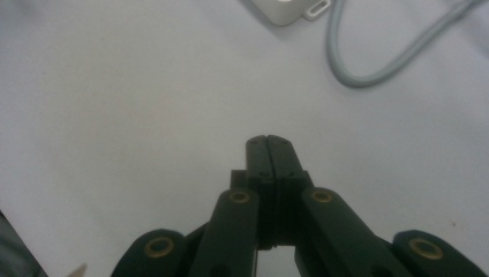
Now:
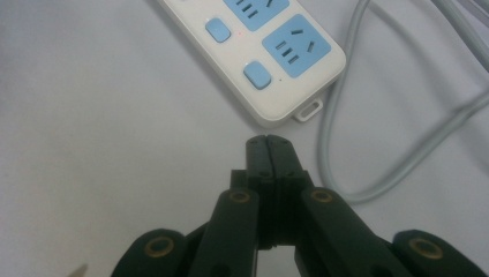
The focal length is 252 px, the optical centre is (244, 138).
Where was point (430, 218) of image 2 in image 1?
[436, 99]
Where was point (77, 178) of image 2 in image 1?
[106, 73]
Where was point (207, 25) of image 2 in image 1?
out of view
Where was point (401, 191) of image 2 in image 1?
[407, 76]
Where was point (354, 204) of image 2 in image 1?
[363, 89]
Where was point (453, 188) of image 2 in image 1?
[458, 73]
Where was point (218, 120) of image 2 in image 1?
[235, 21]
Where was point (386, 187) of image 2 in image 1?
[393, 71]
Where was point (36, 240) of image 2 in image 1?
[68, 126]
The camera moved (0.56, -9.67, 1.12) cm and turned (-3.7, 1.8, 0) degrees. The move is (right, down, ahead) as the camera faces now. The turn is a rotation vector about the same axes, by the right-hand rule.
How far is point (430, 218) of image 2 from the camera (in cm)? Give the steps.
Match in image 1: (436, 99)
Lens distortion: small
With the camera's turn undone = (436, 99) rotated by (3.7, -1.8, 0) degrees = (426, 83)
Shift in y = 83 - 218 = -135 px
Pixels from centre = 83 - 138 = -55 px
Depth = (focal length * move down - pixels from centre * move ahead) / shift = (252 * (-9.67) - (-55) * 1.12) / (-135) = (-2436.84 - (-61.6)) / (-135) = -2375.24 / (-135) = 17.6 cm
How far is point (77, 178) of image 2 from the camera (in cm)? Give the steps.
Match in image 1: (106, 73)
Lens distortion: small
With the camera's turn undone = (106, 73) rotated by (3.7, -1.8, 0) degrees = (93, 54)
Shift in y = 54 - 178 = -124 px
Pixels from centre = 54 - 138 = -84 px
Depth = (focal length * move down - pixels from centre * move ahead) / shift = (252 * (-9.67) - (-84) * 1.12) / (-124) = (-2436.84 - (-94.08)) / (-124) = -2342.76 / (-124) = 18.9 cm
